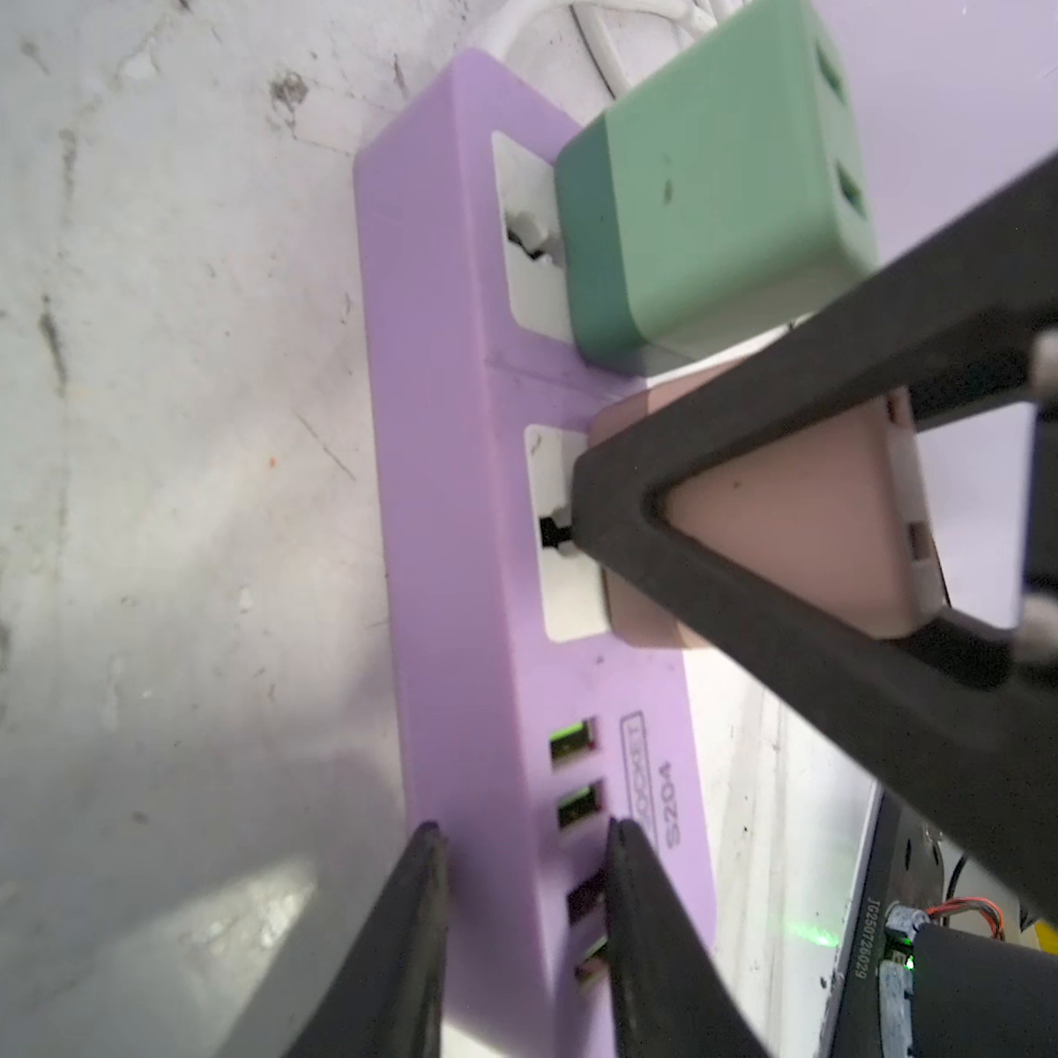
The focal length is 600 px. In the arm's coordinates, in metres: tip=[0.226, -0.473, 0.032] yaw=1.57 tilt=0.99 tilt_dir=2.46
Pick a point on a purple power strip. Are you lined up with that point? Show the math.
Purple power strip: at (470, 380)
Spot straight below the gripper: (527, 864)
Error right in the picture ≈ -0.016 m
Error up in the picture ≈ 0.070 m
Picture right, in the arm's axes = (cos(yaw), sin(yaw)) = (cos(1.57), sin(1.57)) = (0.001, 1.000)
Picture up, in the arm's axes = (-sin(yaw), cos(yaw)) = (-1.000, 0.001)
Move = error right × picture right + error up × picture up = -0.016 × (0.001, 1.000) + 0.070 × (-1.000, 0.001) = (-0.070, -0.016) m
New position = tip + move = (0.226, -0.473) + (-0.070, -0.016) = (0.156, -0.489) m
Length of the move = √((-0.070)² + (-0.016)²) = 0.072 m
Lined up (within 0.02 m)? 0.072 ≥ 0.02, so no
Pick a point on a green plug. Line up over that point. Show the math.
Green plug: at (717, 229)
Spot straight below the gripper: (527, 864)
Error right in the picture ≈ 0.005 m
Error up in the picture ≈ 0.090 m
Picture right, in the arm's axes = (cos(yaw), sin(yaw)) = (cos(1.57), sin(1.57)) = (0.001, 1.000)
Picture up, in the arm's axes = (-sin(yaw), cos(yaw)) = (-1.000, 0.001)
Move = error right × picture right + error up × picture up = 0.005 × (0.001, 1.000) + 0.090 × (-1.000, 0.001) = (-0.090, 0.005) m
New position = tip + move = (0.226, -0.473) + (-0.090, 0.005) = (0.136, -0.468) m
Length of the move = √((-0.090)² + 0.005²) = 0.090 m
Lined up to begin with (within 0.02 m)? 0.090 ≥ 0.02, so no
